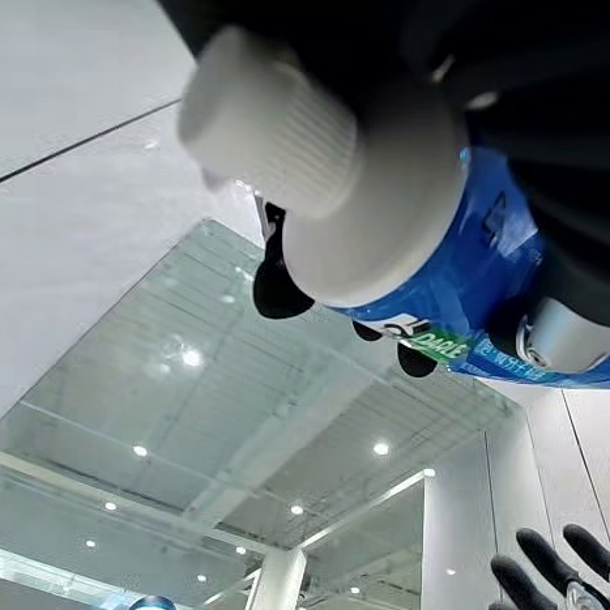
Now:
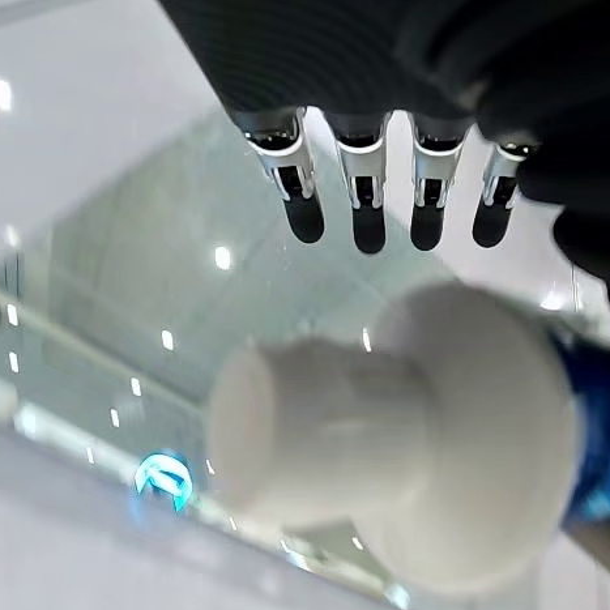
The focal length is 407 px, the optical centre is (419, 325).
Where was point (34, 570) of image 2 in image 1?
out of view
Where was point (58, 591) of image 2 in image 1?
out of view
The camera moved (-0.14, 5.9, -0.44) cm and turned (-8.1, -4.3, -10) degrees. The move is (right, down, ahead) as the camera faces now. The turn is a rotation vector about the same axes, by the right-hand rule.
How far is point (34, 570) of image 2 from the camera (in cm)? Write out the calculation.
In image 1: out of view, so can't triangulate
Depth by eye ≈ 31.5 cm
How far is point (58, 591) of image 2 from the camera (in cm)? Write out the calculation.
In image 1: out of view, so can't triangulate
Depth by eye ≈ 32.0 cm
